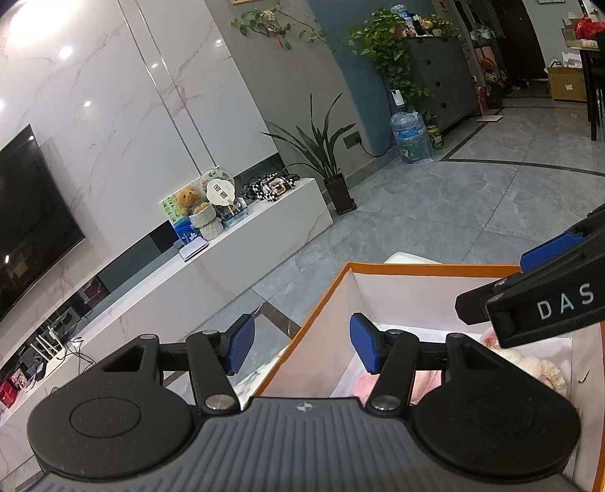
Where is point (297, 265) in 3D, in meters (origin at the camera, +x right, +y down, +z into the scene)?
(-0.032, 0.060, 1.459)

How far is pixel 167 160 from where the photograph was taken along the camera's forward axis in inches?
52.57

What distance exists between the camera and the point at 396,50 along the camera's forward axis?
5.589 ft

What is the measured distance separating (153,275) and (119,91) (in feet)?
3.424

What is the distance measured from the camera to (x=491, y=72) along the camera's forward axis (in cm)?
297.7

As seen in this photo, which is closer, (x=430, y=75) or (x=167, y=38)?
(x=167, y=38)

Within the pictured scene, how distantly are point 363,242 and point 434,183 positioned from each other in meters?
0.668

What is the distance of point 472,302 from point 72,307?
1767 millimetres

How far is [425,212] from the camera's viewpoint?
4.469 ft

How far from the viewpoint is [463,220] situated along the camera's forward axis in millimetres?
1166

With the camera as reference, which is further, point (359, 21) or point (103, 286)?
point (359, 21)

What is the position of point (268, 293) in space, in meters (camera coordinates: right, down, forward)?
(-0.172, 0.190, 1.357)

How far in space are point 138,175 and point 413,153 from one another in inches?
72.96

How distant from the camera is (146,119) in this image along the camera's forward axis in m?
1.211

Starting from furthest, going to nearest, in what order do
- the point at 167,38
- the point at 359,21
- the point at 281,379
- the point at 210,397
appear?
the point at 359,21 > the point at 167,38 > the point at 281,379 > the point at 210,397

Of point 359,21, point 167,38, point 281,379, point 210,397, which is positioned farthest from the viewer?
point 359,21

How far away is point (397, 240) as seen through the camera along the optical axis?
1.266 m

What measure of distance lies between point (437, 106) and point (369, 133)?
2.245ft

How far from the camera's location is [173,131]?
1.312 m

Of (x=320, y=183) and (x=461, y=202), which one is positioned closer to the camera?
(x=461, y=202)

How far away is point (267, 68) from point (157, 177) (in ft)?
3.182

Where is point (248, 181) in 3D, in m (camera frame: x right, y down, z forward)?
(-0.334, -0.441, 1.641)

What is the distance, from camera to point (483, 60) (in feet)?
9.531
